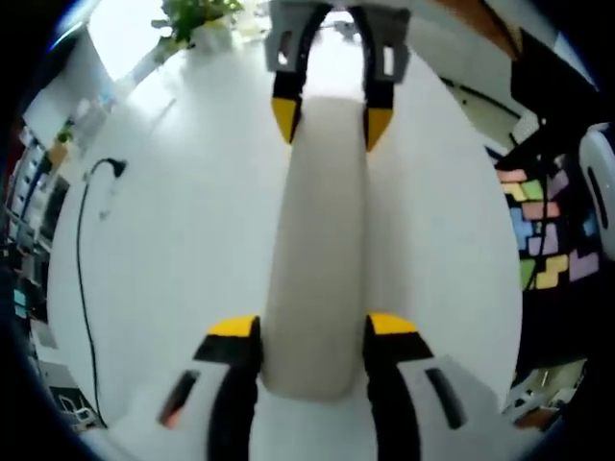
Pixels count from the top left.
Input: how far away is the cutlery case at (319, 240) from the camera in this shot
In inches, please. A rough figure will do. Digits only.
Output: 4
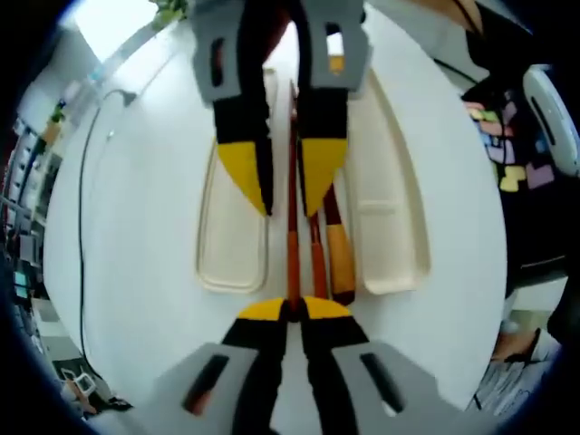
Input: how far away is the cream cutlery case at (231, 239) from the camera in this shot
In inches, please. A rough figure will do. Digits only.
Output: 5
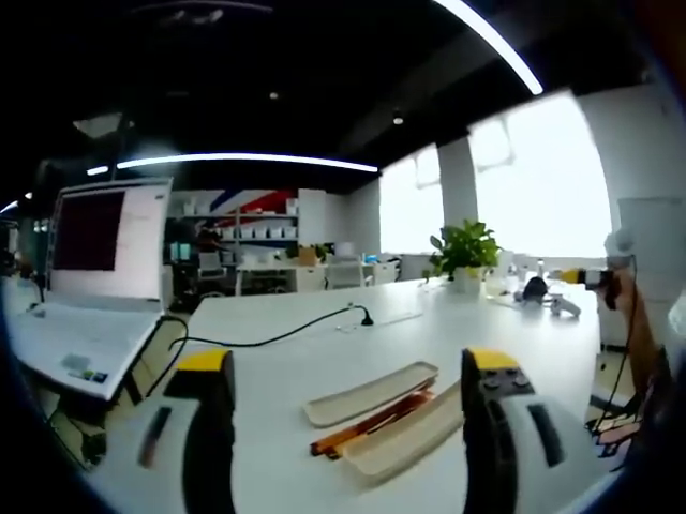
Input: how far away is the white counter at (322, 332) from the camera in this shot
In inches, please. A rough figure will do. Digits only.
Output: 23
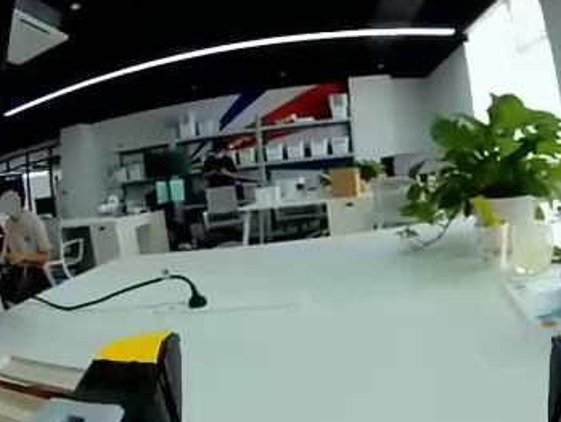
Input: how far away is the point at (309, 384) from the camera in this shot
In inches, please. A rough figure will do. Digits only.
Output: 13
